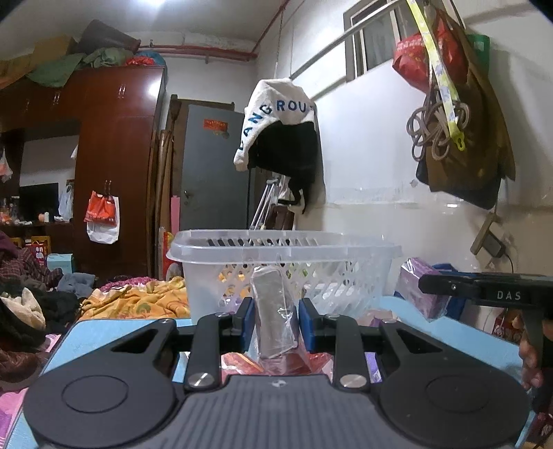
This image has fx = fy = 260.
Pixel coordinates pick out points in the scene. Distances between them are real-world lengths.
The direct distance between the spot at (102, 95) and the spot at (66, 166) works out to 89.5 cm.
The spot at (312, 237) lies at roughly 45.1 cm from the camera.
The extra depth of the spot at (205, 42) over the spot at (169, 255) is 212.9 cm.
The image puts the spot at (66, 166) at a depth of 202.4 cm.
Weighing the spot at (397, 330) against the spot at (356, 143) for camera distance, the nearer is the spot at (397, 330).
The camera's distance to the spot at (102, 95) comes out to 173.8 cm.
